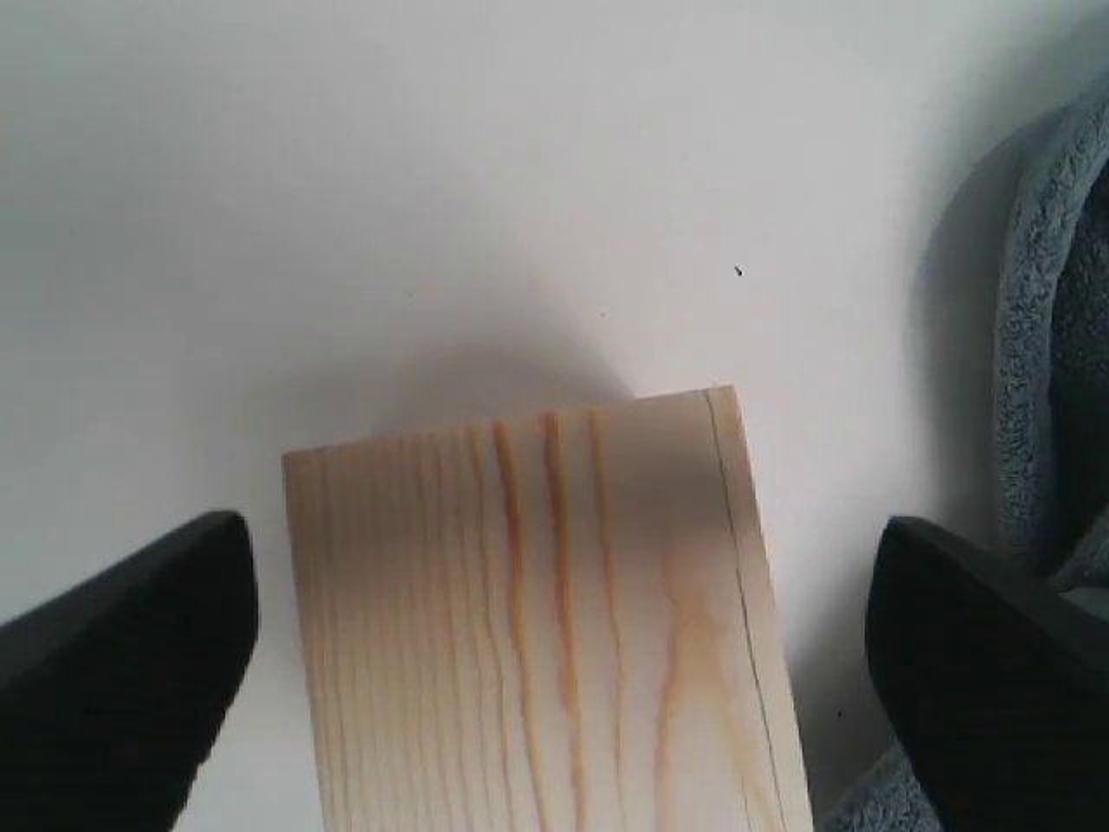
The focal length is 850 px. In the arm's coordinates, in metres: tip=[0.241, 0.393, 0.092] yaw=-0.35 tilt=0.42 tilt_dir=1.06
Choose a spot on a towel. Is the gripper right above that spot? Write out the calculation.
Towel: at (1052, 295)
Going straight down, the gripper lands at: (549, 588)
Error right in the image: about 0.128 m
Error up in the image: about 0.063 m
Image right, in the arm's axes = (cos(yaw), sin(yaw)) = (cos(-0.35), sin(-0.35)) = (0.939, -0.343)
Image up, in the arm's axes = (-sin(yaw), cos(yaw)) = (0.343, 0.939)
Move = error right * image right + error up * image up = 0.128 * (0.939, -0.343) + 0.063 * (0.343, 0.939) = (0.142, 0.015) m
New position = tip + move = (0.241, 0.393) + (0.142, 0.015) = (0.383, 0.408) m
Distance to move = sqrt(0.142^2 + 0.015^2) = 0.143 m
Lined up (within 0.02 m)? 0.143 >= 0.02, so no
